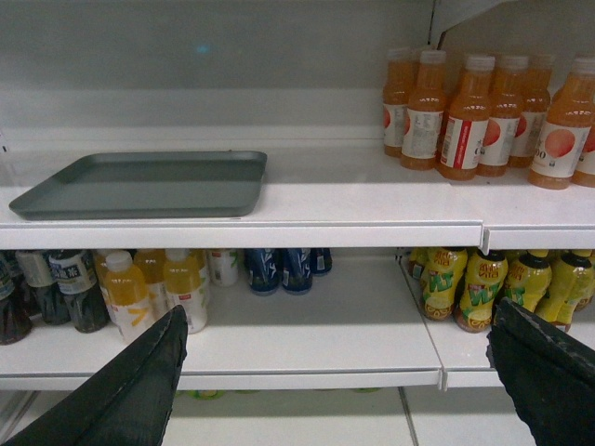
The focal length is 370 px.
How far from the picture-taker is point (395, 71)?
0.678 m

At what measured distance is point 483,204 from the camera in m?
0.574

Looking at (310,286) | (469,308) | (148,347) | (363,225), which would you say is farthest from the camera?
(310,286)

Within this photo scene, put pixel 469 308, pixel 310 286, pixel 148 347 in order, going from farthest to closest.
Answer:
pixel 310 286 > pixel 469 308 > pixel 148 347

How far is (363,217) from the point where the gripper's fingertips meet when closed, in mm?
430

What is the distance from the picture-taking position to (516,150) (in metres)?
0.679

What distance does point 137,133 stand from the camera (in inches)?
30.97

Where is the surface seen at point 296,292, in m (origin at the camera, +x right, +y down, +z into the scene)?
(-0.018, 0.141, 0.828)

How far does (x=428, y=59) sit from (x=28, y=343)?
2.927 feet

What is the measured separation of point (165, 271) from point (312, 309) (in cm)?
31.1

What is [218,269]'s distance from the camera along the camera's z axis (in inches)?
32.45

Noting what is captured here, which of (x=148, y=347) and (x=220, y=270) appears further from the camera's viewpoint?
(x=220, y=270)

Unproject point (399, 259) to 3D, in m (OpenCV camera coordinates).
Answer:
(0.241, 0.078, 0.945)

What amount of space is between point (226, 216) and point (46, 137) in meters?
0.549

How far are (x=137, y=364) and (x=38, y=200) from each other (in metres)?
0.614

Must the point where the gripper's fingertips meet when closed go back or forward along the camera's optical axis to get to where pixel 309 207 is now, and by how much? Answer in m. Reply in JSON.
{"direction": "forward", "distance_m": 0.448}

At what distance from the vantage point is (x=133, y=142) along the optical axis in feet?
2.608

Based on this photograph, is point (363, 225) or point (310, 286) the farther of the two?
point (310, 286)

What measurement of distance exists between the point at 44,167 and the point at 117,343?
1.194 ft

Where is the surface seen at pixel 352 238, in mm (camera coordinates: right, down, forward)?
(66, 13, 508)

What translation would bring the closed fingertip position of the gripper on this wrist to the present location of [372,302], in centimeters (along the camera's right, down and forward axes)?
(14.0, 13.8, 71.2)

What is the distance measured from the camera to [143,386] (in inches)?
2.95

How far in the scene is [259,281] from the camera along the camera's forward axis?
81.4cm

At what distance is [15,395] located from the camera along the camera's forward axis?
897mm

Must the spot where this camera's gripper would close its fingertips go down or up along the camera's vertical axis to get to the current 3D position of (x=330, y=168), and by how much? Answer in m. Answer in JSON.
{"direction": "up", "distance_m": 0.136}

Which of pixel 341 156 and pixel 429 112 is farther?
pixel 341 156

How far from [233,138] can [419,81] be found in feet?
1.271
